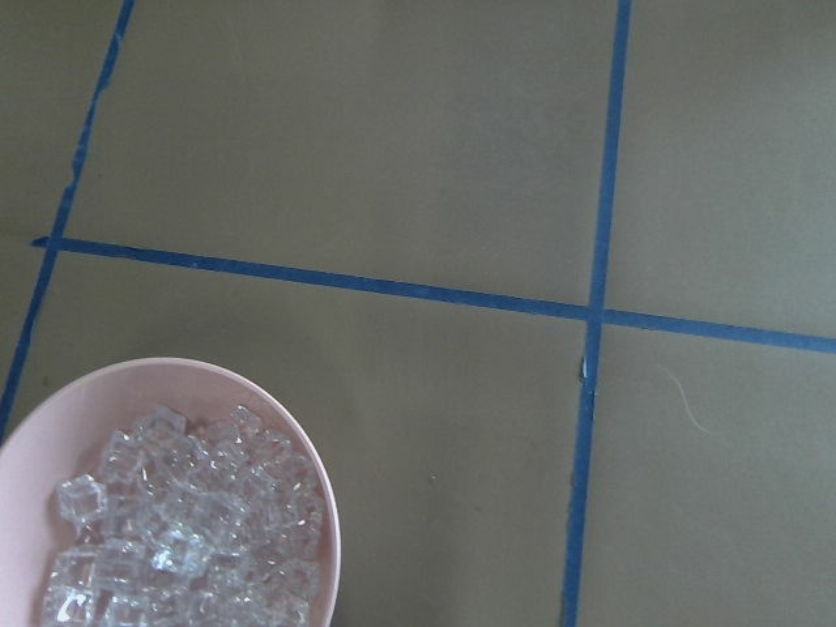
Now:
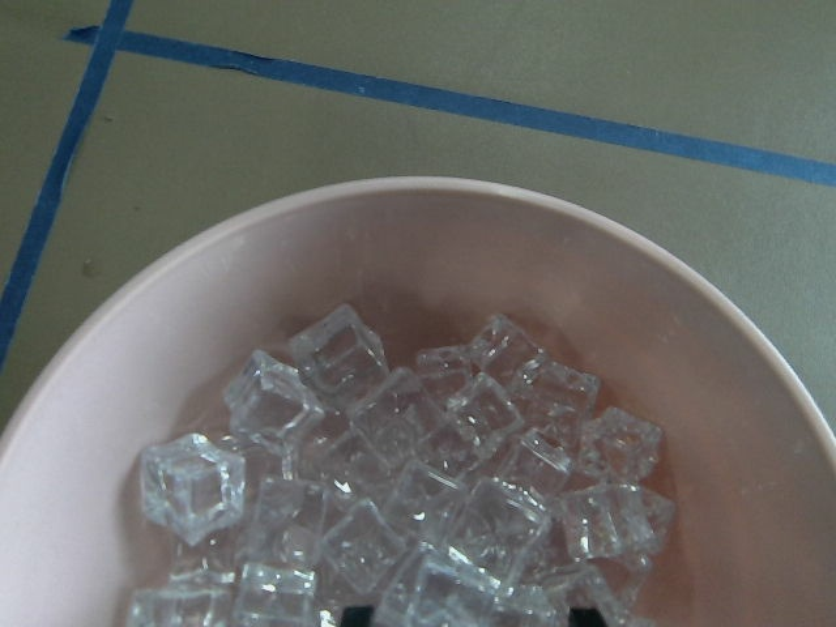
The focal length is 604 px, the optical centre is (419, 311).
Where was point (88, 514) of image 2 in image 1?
[28, 514]
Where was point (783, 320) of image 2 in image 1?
[434, 390]
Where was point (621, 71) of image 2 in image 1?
[346, 241]
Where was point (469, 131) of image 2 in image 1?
[256, 286]
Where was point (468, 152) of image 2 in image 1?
[255, 298]
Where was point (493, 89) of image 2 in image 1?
[270, 259]
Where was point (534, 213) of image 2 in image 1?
[207, 369]
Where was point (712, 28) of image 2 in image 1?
[404, 208]
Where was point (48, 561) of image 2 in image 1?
[8, 535]
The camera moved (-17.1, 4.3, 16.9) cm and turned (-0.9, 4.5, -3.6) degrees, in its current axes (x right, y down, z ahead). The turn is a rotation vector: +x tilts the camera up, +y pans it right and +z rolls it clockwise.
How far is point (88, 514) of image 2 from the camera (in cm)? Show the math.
Match in image 1: (28, 514)
Lens distortion: small
Corrected for the turn = (28, 514) rotated by (0.9, -4.5, 3.6) degrees = (-53, 487)
Shift in x = -53 − 88 = -141 px
Pixels from centre = -53 − 419 = -472 px
Depth = (focal length × move right − pixels from centre × move ahead) / shift = (604 × (-17.1) − (-472) × 16.9) / (-141) = (-10328.4 − (-7976.8)) / (-141) = -2351.6 / (-141) = 16.7 cm
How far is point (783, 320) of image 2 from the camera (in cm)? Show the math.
Match in image 1: (434, 390)
Lens distortion: small
Corrected for the turn = (434, 390) rotated by (0.9, -4.5, 3.6) degrees = (382, 380)
Shift in x = 382 − 783 = -401 px
Pixels from centre = 382 − 419 = -37 px
Depth = (focal length × move right − pixels from centre × move ahead) / shift = (604 × (-17.1) − (-37) × 16.9) / (-401) = (-10328.4 − (-625.3)) / (-401) = -9703.1 / (-401) = 24.2 cm
